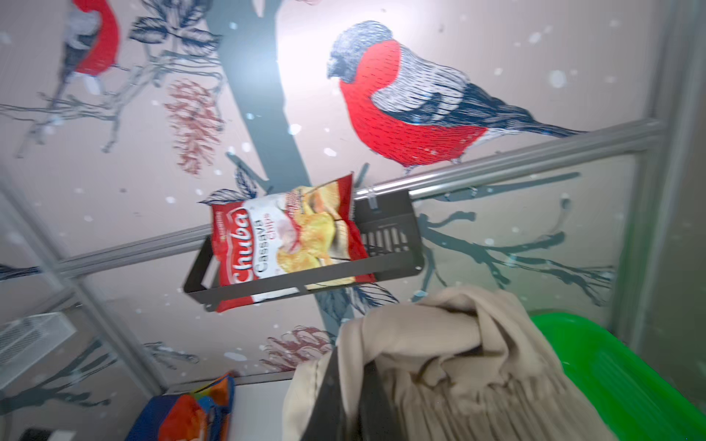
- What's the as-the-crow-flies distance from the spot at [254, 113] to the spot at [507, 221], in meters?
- The direct distance between the spot at [254, 113] and the spot at [507, 221] works out to 0.528 meters.
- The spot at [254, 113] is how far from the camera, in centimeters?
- The z-distance from the camera to the spot at [254, 113] is 46.2 centimeters.
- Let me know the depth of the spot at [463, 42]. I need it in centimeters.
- The spot at [463, 42] has a depth from the camera of 39.1 centimeters.
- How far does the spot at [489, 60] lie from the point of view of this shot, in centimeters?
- Relative to the camera, the spot at [489, 60] sits at a depth of 39.5 centimeters.
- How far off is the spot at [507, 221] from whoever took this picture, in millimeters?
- The camera is separated from the spot at [507, 221] by 495 millimeters.
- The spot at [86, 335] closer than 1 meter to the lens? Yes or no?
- yes
